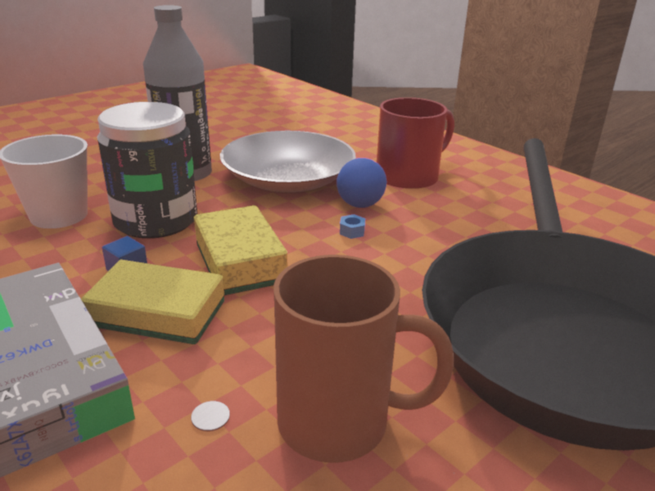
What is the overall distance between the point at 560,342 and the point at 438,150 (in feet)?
1.03

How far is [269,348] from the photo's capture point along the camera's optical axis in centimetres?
46.7

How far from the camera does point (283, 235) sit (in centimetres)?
62.2

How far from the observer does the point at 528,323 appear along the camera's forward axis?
1.627ft

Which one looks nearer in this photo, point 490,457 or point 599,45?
point 490,457

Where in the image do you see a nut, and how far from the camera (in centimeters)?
[352,227], 61.3 centimeters

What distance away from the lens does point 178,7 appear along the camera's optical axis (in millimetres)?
659

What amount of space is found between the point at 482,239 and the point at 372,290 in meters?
0.19

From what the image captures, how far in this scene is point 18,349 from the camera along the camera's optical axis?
0.40 metres

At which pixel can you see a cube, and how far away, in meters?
[124, 252], 0.533 meters

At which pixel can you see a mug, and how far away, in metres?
(343, 358), 0.331 metres

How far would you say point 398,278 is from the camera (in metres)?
0.56

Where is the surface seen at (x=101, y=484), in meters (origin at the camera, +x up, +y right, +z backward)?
(-0.143, -0.135, -0.357)

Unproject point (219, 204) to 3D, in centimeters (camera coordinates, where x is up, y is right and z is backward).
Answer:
(4.6, -12.3, -67.9)

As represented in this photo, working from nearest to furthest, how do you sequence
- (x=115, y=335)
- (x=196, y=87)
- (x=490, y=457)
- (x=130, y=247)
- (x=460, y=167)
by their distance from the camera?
(x=490, y=457)
(x=115, y=335)
(x=130, y=247)
(x=196, y=87)
(x=460, y=167)

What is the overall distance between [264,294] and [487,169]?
0.40 metres

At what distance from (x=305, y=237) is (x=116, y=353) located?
0.23m

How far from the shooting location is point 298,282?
380 millimetres

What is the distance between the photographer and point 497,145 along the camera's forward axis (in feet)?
7.08

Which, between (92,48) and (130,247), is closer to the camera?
(130,247)

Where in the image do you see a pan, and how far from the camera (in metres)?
[553, 325], 0.495 metres
